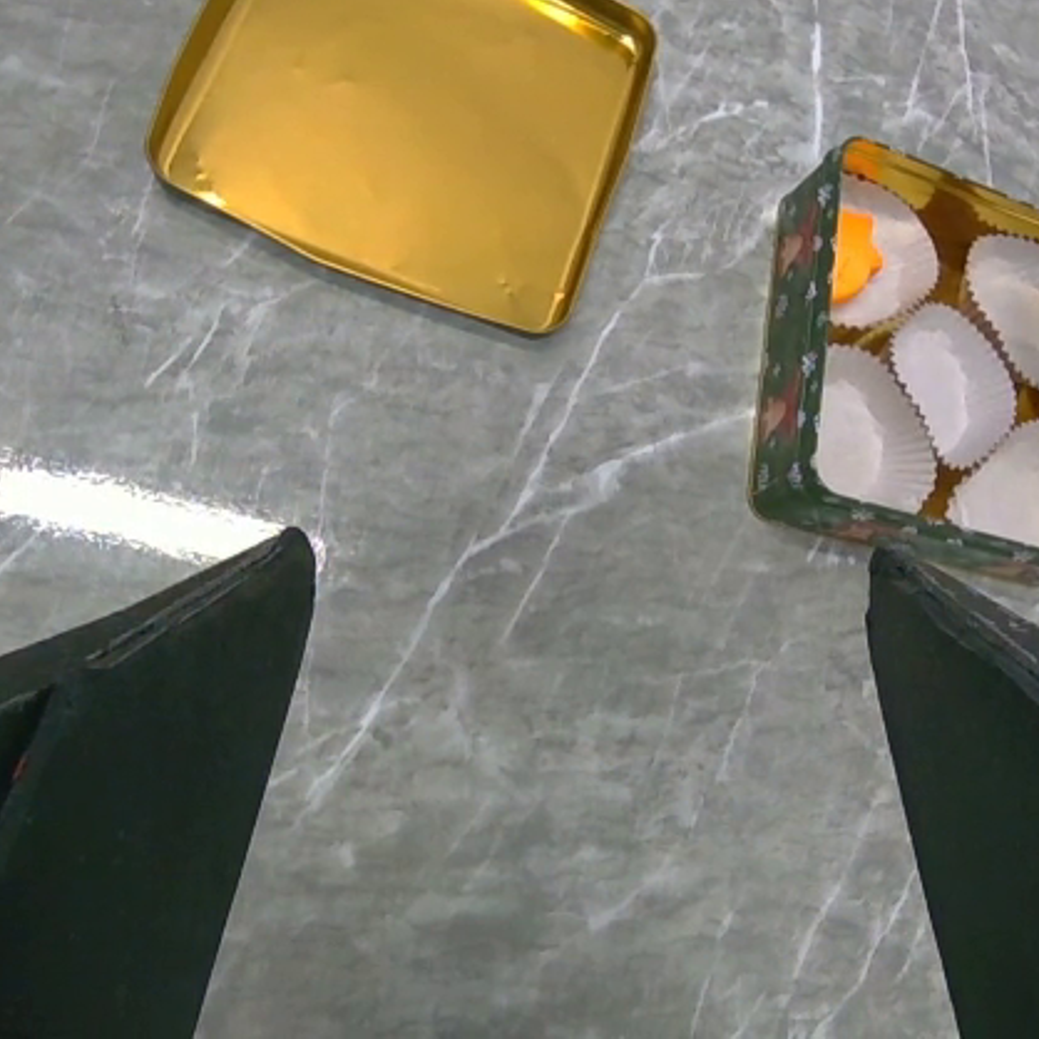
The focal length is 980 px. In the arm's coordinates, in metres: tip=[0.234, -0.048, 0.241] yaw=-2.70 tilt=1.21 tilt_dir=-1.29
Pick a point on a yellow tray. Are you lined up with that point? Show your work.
Yellow tray: pixel (398, 93)
Where the gripper would land if it went straight down: (373, 667)
Gap right in the image ≈ -0.012 m (measured in the arm's xy plane; from this camera angle, the point appears right of the landing spot)
Gap up in the image ≈ 0.240 m
Image right, in the arm's axes = (cos(yaw), sin(yaw)) = (cos(-2.70), sin(-2.70)) = (-0.904, -0.427)
Image up, in the arm's axes = (-sin(yaw), cos(yaw)) = (0.427, -0.904)
Move = gap right · image right + gap up · image up = -0.012 · (-0.904, -0.427) + 0.240 · (0.427, -0.904) = (0.113, -0.212) m
Target = tip + move = (0.234, -0.048) + (0.113, -0.212) = (0.347, -0.260) m
Distance to move = √(0.113² + (-0.212)²) = 0.240 m
Lined up (within 0.02 m)? 0.240 ≥ 0.02, so no
